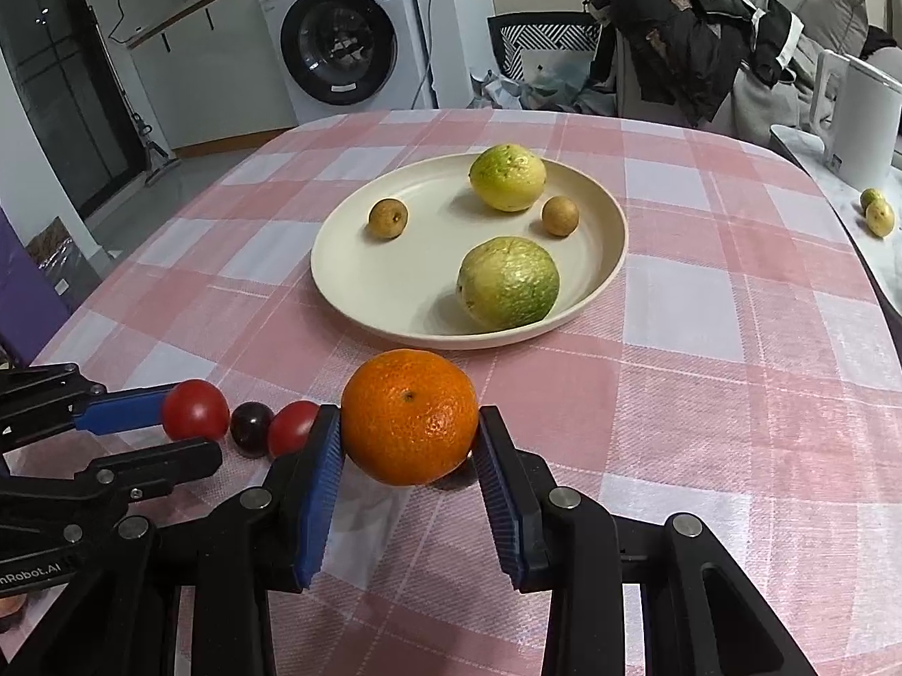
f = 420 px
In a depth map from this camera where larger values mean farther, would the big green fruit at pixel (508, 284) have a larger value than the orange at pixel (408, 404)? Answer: yes
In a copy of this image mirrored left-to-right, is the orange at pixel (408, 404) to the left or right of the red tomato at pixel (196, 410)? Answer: left
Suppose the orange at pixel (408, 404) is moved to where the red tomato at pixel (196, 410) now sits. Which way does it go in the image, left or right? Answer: left
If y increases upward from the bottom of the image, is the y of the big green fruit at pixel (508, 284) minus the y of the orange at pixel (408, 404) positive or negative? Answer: positive
